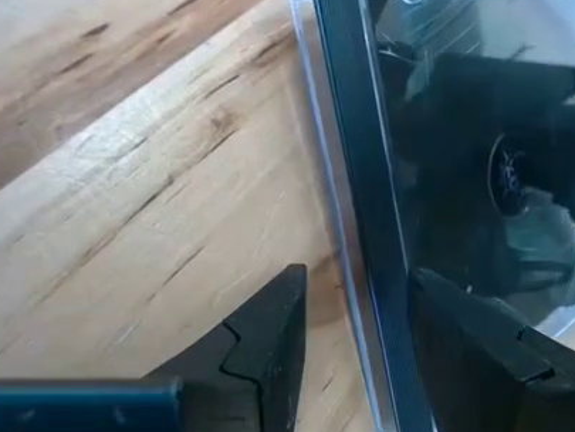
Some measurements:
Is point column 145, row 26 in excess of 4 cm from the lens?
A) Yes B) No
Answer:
A
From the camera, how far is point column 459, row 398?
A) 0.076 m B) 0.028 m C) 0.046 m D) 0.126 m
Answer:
A
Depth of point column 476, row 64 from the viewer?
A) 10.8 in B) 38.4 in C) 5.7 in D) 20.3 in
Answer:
C
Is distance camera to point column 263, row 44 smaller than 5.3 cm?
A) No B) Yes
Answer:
A
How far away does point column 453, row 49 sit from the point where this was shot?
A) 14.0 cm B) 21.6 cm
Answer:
A
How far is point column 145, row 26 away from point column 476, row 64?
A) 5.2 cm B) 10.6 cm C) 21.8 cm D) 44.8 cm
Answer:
B
